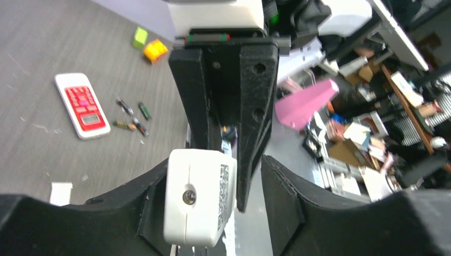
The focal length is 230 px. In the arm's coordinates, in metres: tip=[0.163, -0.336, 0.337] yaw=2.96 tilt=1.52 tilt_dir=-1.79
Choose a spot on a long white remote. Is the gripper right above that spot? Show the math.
Long white remote: at (86, 114)
Going straight down, the gripper lands at: (116, 240)
Error right in the image ≈ -0.109 m
Error up in the image ≈ 0.197 m
Image right, in the arm's axes = (cos(yaw), sin(yaw)) = (cos(2.96), sin(2.96)) = (-0.984, 0.181)
Image up, in the arm's axes = (-sin(yaw), cos(yaw)) = (-0.181, -0.984)
Move = error right · image right + error up · image up = -0.109 · (-0.984, 0.181) + 0.197 · (-0.181, -0.984) = (0.072, -0.214) m
Target = tip + move = (0.163, -0.336) + (0.072, -0.214) = (0.235, -0.550) m
Distance to move = √(0.072² + (-0.214)²) = 0.226 m
Lined up (within 0.02 m)? 0.226 ≥ 0.02, so no
